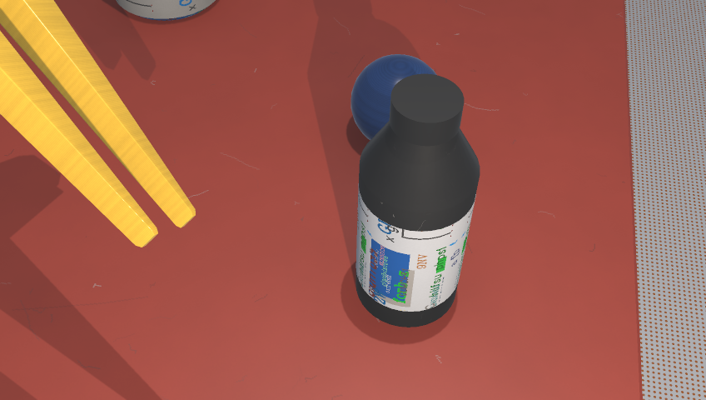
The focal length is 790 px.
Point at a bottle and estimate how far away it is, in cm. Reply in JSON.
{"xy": [415, 204], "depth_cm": 33.4}
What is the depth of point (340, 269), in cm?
42.8
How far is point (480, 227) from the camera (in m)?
0.45
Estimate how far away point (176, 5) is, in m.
0.56
